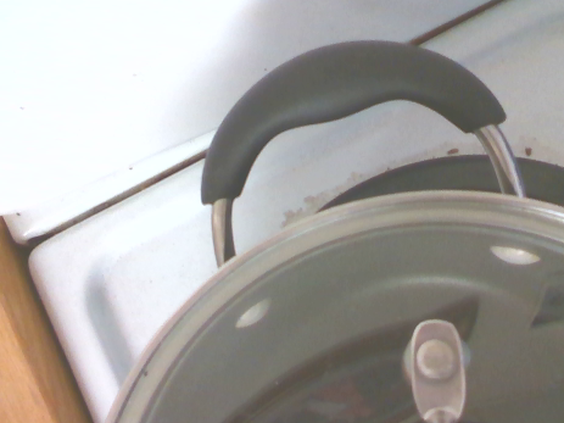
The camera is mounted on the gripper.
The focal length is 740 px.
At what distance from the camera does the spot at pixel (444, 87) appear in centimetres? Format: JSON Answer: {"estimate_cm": 20.8}
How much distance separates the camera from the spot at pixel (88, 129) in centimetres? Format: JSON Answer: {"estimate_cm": 27.8}
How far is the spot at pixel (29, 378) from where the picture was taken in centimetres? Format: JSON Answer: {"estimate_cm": 30.7}
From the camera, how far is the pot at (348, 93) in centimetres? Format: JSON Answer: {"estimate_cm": 20.6}
